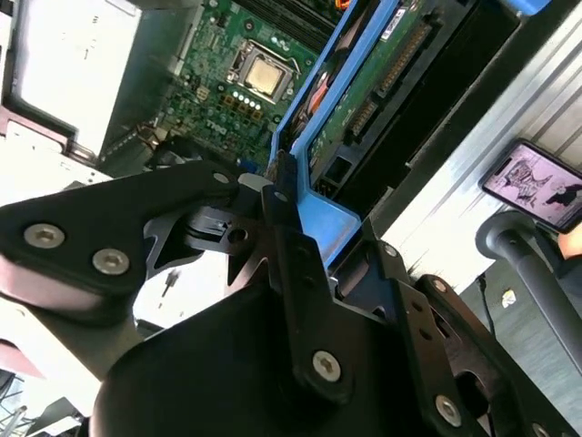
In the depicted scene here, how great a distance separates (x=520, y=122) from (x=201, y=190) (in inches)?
18.61

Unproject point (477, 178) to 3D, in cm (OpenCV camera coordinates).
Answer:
(25.2, -5.0, 47.9)

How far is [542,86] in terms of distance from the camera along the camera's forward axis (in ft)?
1.368

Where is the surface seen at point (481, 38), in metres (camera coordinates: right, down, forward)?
(0.058, -0.054, 0.108)

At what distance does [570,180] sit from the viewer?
46.4cm

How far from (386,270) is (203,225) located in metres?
0.057

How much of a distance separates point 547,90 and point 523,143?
6.4 cm

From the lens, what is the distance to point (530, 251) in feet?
1.538

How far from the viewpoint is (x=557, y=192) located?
47.3 cm

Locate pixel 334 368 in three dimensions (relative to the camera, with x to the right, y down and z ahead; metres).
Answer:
(0.008, 0.028, 0.066)

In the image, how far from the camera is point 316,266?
0.088 meters

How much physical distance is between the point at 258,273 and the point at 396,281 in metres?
0.040

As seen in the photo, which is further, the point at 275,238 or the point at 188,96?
the point at 188,96

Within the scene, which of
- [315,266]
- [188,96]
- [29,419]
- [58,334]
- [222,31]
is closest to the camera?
[58,334]

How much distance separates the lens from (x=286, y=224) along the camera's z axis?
0.339 ft

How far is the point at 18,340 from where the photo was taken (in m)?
0.068

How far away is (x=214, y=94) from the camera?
1.395ft

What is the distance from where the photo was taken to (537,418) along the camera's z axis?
0.267 ft

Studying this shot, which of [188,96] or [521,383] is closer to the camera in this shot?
[521,383]

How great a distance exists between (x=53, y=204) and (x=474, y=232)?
55.2 cm

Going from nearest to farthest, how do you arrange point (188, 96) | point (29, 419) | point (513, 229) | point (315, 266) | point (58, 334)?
point (58, 334) < point (315, 266) < point (188, 96) < point (513, 229) < point (29, 419)

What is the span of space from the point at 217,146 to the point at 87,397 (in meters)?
0.418

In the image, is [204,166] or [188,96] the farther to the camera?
[188,96]
